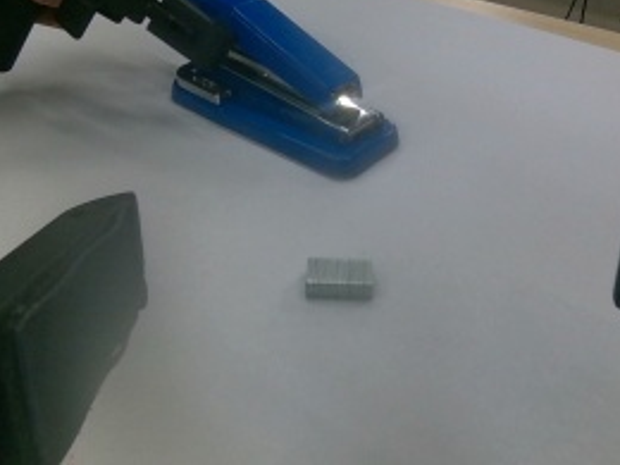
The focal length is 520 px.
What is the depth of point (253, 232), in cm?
21.0
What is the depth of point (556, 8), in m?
1.36
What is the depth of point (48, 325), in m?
0.06
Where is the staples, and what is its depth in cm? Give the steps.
Pixel: (342, 277)
Opposite edges: (304, 279), (375, 279)
Span in the image = 375 - 304 = 71 px
True span ~ 2.5 cm
Distance from the camera = focal length * true span / span in the image = 520 * 2.5 / 71 = 18.3 cm
